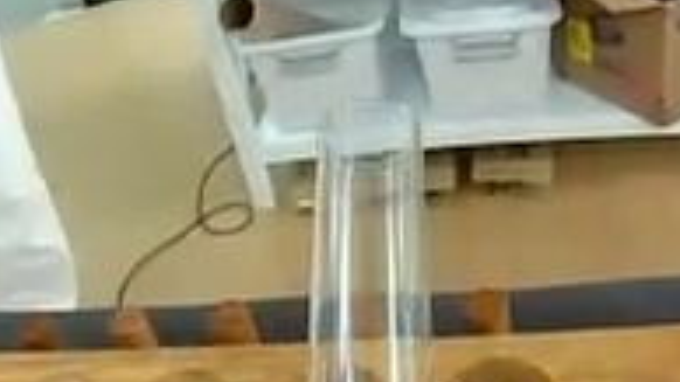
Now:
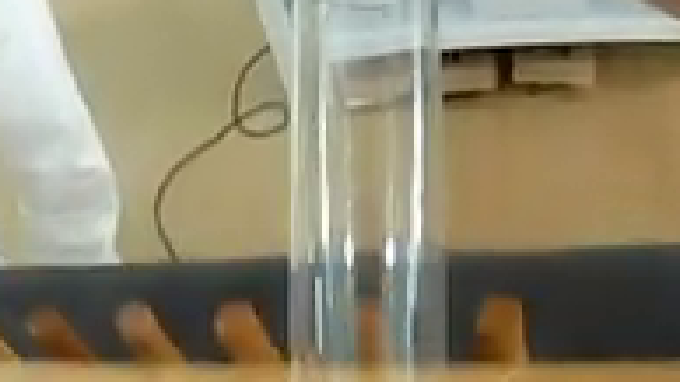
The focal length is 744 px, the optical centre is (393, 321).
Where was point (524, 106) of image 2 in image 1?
[483, 204]
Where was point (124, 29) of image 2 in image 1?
[90, 126]
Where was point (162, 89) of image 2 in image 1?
[127, 187]
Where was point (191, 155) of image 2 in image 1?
[153, 253]
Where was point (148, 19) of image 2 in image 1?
[115, 118]
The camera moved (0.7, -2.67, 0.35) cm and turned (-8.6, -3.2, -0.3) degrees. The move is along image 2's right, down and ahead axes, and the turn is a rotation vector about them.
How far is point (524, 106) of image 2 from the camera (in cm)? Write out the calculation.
In image 1: (483, 204)
Lens distortion: too large to triangulate
Depth ≈ 145.8 cm
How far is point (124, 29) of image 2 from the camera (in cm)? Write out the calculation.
In image 1: (90, 126)
Lens distortion: too large to triangulate
Depth ≈ 209.6 cm
